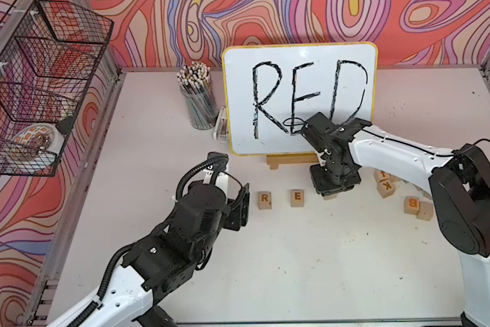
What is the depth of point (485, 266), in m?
0.558
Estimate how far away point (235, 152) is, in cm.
97.2
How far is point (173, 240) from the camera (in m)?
0.593
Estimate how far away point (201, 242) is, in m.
0.597
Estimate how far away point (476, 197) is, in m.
0.554
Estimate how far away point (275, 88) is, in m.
0.902
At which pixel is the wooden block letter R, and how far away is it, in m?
(265, 200), 0.918 m
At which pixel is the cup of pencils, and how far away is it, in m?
(195, 80), 0.947 m
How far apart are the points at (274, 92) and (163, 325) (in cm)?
50.1
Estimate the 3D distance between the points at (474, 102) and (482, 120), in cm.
6.2
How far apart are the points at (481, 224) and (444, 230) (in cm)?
5.5
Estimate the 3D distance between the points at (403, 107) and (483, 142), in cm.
59.3
